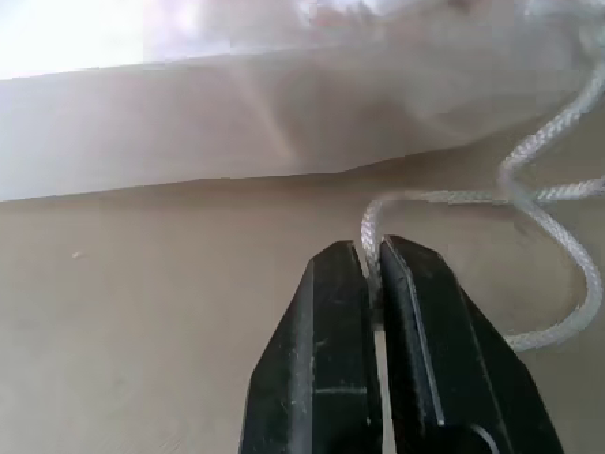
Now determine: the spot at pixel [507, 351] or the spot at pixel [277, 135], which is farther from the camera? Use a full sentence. Of the spot at pixel [507, 351] and the spot at pixel [277, 135], the more remote from the camera is the spot at pixel [277, 135].
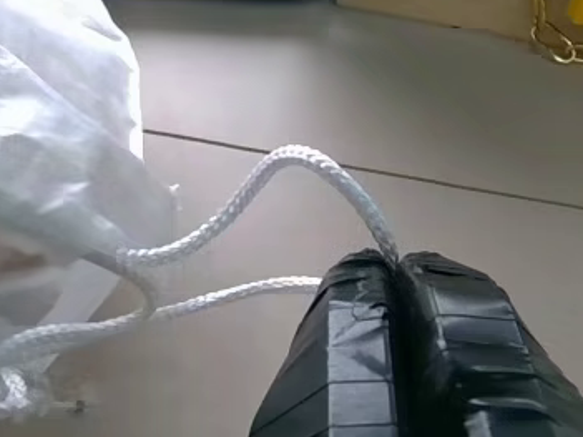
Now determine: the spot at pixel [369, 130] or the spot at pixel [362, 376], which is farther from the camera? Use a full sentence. Of the spot at pixel [369, 130] and the spot at pixel [362, 376], the more remote from the camera is the spot at pixel [369, 130].
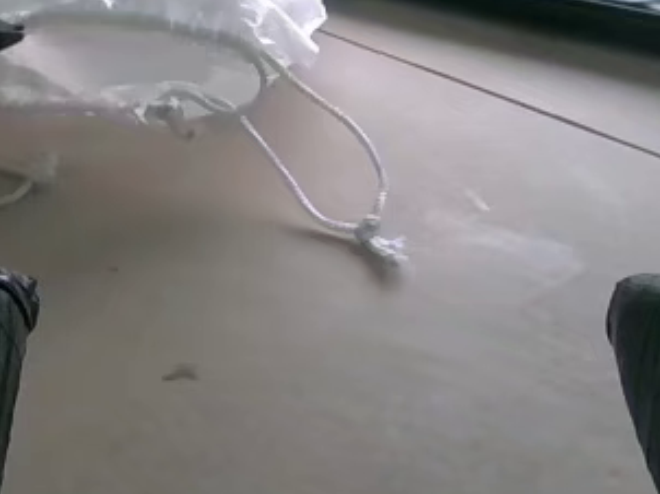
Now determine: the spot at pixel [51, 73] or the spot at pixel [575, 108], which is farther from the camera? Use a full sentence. Of the spot at pixel [51, 73] and the spot at pixel [575, 108], the more remote from the camera is the spot at pixel [575, 108].
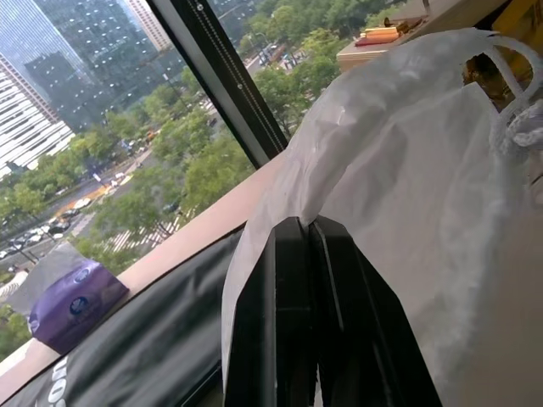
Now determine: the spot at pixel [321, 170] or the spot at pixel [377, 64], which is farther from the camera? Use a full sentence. Of the spot at pixel [321, 170] and the spot at pixel [377, 64], the more remote from the camera is the spot at pixel [377, 64].
